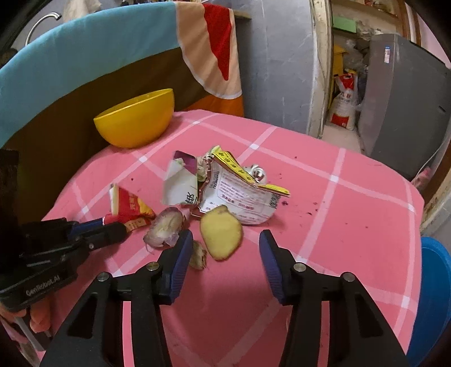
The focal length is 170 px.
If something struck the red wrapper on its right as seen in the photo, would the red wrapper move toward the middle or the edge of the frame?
the edge
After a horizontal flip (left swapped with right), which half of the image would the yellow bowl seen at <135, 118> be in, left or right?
right
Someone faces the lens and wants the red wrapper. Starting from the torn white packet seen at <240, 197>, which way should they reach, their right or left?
right
